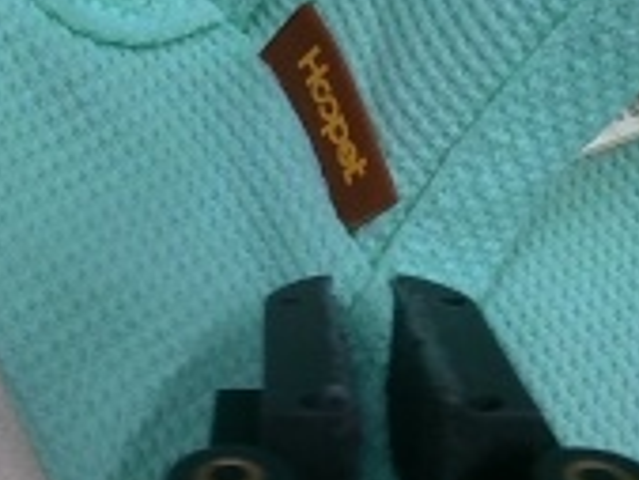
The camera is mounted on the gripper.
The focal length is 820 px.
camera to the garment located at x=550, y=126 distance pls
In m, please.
0.098 metres

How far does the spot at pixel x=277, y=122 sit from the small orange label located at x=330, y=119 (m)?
0.007 metres

